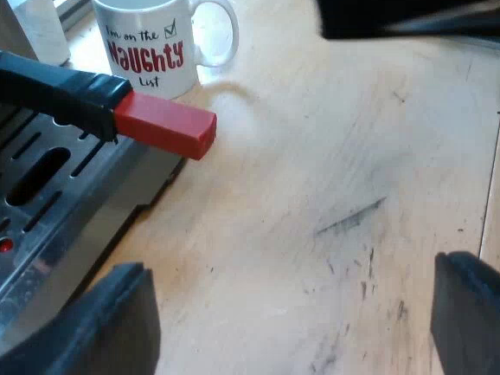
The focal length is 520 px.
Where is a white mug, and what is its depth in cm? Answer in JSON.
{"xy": [150, 63], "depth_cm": 46.6}
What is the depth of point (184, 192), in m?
0.42
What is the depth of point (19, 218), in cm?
33.0
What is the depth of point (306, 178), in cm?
43.4
